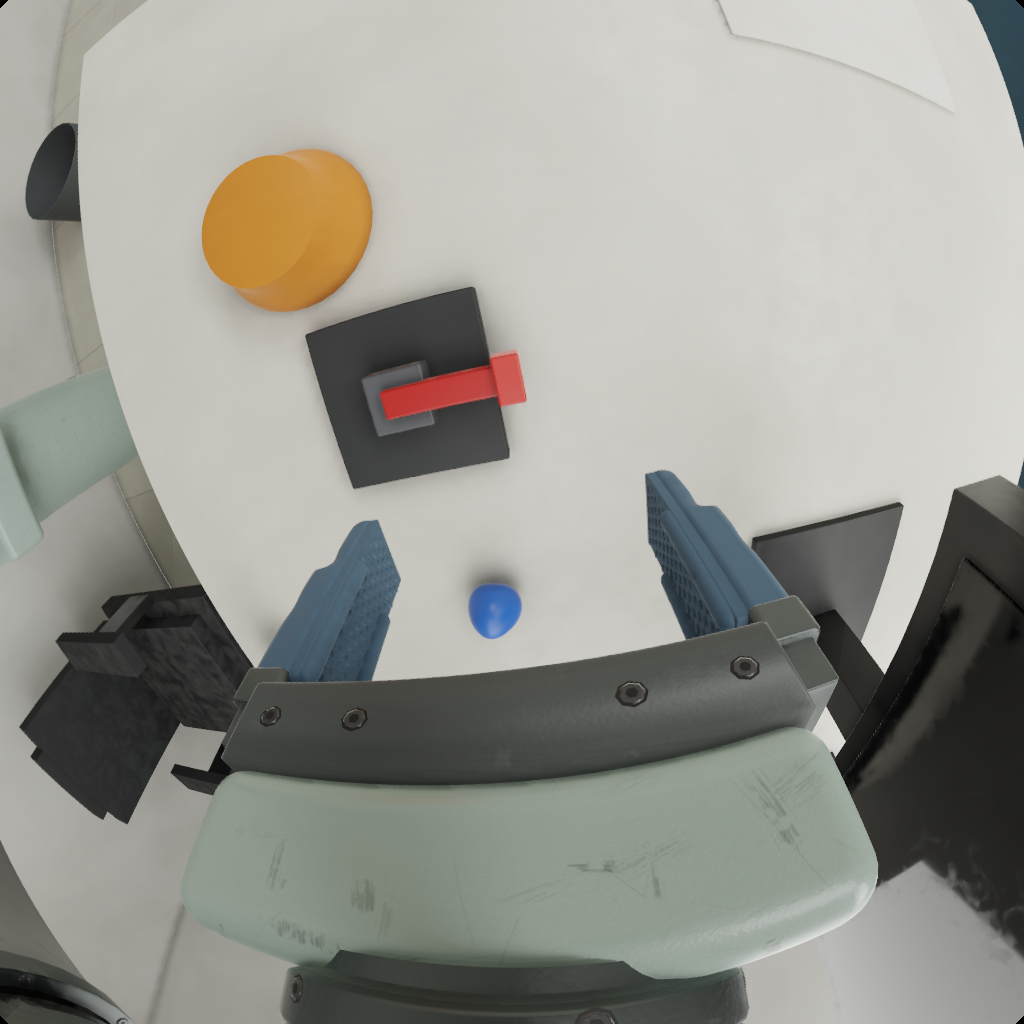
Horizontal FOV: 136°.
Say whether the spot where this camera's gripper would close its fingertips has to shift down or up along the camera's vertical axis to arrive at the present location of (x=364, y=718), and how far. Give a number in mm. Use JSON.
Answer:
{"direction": "down", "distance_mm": 26}

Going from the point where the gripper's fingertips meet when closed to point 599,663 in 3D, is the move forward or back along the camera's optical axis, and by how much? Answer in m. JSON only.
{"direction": "back", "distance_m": 0.090}

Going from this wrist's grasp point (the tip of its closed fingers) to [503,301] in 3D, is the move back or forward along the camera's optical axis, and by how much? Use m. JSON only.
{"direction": "forward", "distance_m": 0.163}

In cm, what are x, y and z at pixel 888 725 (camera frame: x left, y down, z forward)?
(-35.1, 19.9, 25.9)

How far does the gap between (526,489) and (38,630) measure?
5.414ft

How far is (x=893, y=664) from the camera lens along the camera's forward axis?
26.7cm

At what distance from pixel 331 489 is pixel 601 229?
1.096 feet

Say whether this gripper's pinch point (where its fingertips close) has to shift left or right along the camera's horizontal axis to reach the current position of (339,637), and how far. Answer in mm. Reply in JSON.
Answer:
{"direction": "left", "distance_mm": 48}

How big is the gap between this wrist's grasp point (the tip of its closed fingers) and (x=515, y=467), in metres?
0.234

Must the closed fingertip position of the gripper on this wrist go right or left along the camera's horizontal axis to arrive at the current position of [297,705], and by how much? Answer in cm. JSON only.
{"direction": "left", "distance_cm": 3.9}

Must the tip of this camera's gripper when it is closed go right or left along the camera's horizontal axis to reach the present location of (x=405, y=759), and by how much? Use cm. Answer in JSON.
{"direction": "left", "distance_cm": 1.6}

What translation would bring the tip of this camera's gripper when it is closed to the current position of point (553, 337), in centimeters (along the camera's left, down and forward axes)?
(-3.3, -14.8, 17.7)

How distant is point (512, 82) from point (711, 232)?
0.208 m

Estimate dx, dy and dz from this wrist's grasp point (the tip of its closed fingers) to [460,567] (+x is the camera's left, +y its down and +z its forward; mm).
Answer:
(53, 50, 279)

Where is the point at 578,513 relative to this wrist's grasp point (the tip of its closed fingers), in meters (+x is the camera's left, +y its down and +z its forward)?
(-0.062, -0.005, 0.251)

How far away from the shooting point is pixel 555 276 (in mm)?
307

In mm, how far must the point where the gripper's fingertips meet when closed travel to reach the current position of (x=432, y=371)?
216

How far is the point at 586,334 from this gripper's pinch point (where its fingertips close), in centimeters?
23.9

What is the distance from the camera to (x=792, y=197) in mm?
257

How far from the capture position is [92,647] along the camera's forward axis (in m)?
0.618
